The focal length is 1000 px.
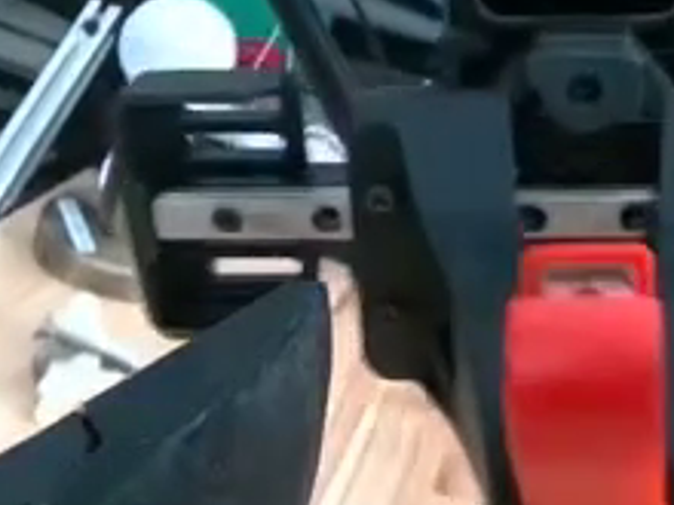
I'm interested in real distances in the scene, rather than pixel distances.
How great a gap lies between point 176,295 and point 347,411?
0.31 m

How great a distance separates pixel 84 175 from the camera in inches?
24.87

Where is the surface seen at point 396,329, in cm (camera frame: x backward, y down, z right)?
(-19.1, 1.4, 1.2)

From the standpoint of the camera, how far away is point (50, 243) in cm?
56.2

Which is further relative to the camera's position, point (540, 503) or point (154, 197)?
point (154, 197)

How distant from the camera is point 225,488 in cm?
8.3

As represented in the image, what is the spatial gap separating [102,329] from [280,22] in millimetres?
205

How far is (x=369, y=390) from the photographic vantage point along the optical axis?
53.8cm

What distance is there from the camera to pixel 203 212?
20.7 cm

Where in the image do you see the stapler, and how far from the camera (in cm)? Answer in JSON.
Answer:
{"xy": [586, 399], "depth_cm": 11.1}

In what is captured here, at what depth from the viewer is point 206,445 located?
3.11 inches

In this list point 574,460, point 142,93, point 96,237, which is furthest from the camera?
point 96,237

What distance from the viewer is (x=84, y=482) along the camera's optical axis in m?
0.07

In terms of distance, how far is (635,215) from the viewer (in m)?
0.19

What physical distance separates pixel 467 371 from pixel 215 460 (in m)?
0.07

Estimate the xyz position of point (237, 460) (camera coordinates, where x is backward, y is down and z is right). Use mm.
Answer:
(-84, 16, -7)

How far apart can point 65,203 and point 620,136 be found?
1.429 feet

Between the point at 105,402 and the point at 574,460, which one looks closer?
the point at 105,402
